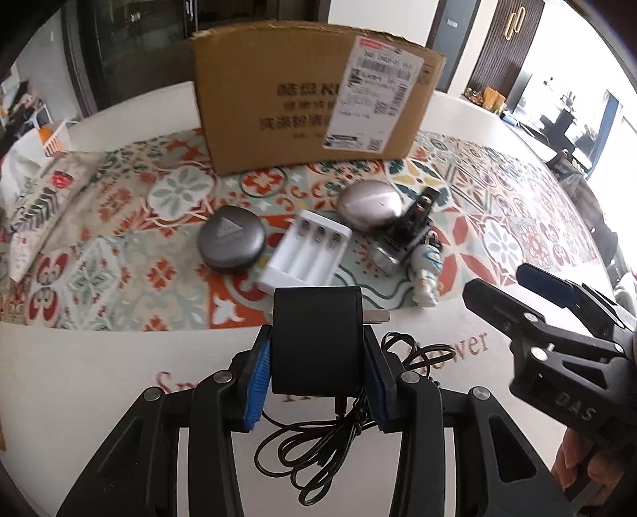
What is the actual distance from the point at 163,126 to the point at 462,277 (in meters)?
0.473

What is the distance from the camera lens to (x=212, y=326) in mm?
166

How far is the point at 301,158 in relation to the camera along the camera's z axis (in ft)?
0.789

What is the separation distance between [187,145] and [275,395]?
0.314m

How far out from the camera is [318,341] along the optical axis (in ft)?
0.341

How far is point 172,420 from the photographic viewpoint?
0.201 ft

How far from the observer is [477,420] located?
0.052 meters

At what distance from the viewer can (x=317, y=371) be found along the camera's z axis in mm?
99

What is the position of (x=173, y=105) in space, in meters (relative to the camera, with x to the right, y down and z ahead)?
(-0.277, -0.320, 0.335)

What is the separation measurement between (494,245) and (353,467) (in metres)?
0.275

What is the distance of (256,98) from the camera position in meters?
0.165

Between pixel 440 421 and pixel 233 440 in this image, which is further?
pixel 233 440

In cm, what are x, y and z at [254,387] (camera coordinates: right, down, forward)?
(-2.2, 4.2, 7.9)

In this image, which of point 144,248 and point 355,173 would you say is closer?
point 144,248

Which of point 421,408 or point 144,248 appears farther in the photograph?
point 144,248

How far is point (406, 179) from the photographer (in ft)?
0.872

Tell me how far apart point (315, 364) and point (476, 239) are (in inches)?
9.43
